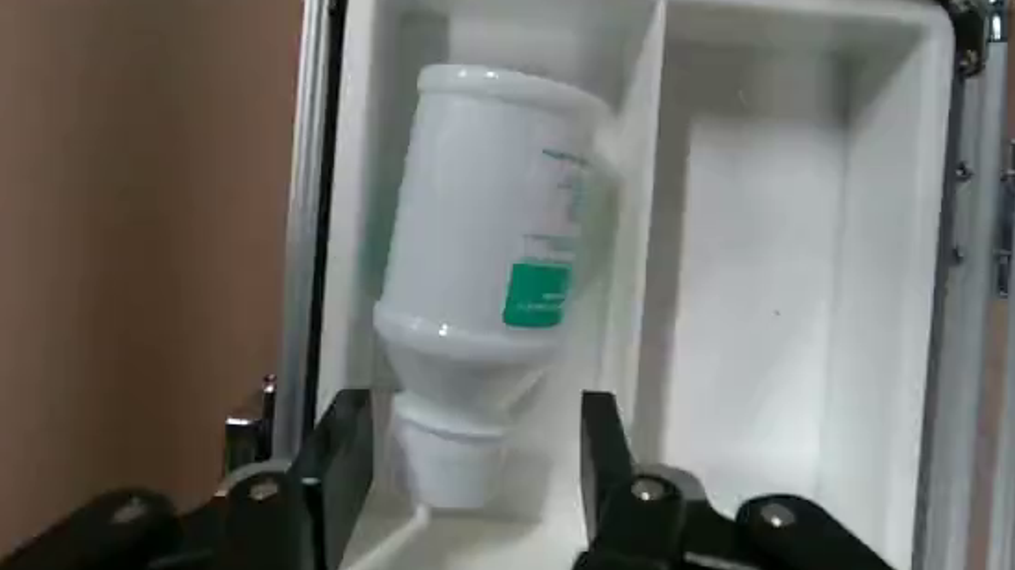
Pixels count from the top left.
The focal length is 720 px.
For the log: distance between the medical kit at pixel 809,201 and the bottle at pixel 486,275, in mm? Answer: I get 102 mm.
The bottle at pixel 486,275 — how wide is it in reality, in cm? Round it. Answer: roughly 4 cm
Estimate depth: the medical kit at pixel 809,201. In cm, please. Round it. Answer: It's 20 cm away.
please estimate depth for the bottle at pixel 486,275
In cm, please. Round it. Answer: It's 15 cm away.
